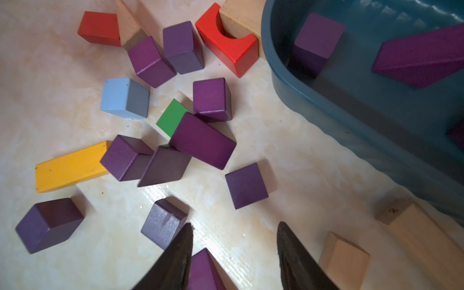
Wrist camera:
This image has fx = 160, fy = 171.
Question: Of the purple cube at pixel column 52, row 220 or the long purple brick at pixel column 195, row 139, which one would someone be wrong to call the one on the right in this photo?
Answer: the purple cube

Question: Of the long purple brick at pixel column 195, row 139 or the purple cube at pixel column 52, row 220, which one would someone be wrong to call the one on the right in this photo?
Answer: the purple cube

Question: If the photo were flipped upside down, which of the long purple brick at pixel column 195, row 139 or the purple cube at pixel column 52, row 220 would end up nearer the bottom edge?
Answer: the long purple brick

